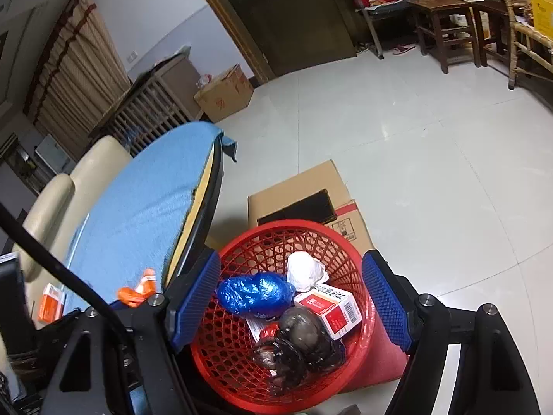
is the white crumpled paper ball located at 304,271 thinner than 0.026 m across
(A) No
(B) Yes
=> (A) No
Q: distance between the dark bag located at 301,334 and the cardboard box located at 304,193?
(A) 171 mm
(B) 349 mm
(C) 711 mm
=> (B) 349 mm
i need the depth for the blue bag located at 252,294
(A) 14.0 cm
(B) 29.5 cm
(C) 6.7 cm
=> (B) 29.5 cm
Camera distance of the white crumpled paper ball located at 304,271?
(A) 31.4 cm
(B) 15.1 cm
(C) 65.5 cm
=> (A) 31.4 cm
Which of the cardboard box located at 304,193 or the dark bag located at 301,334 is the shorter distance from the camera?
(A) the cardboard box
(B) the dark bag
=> (B) the dark bag
